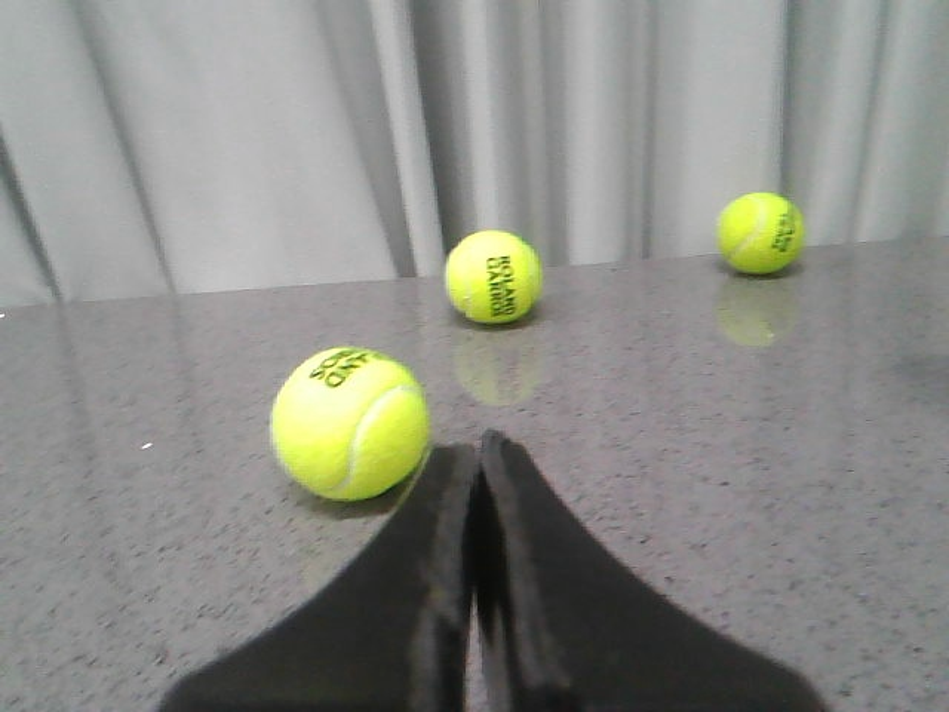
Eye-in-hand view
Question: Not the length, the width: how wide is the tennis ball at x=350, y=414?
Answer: 0.067 m

